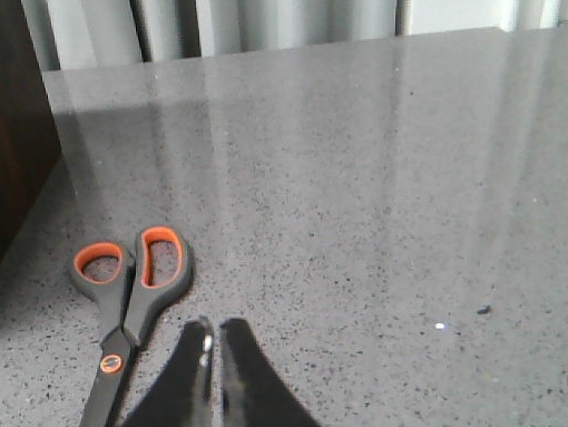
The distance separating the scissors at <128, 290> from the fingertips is 21.3 centimeters.
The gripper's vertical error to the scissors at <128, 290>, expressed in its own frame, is 8.7 centimeters down.
